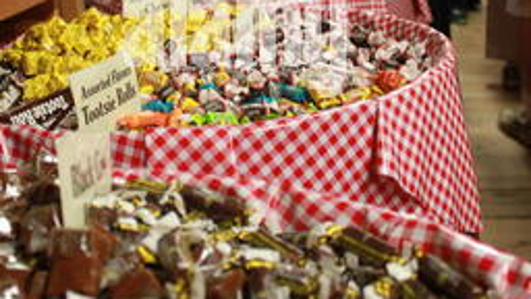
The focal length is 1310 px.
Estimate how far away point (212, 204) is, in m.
1.161
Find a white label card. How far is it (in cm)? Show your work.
Location: (84, 173)
Edge pixels: (73, 227), (90, 133)
Span in pixels = √((90 - 73)² + (227 - 133)²) = 96 px
Actual span ≈ 8.3 cm
Distance = focal length · actual span / span in pixels = 1310 · 8.3 / 96 = 113.3 cm
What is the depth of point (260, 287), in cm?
104.1
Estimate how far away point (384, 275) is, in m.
1.080
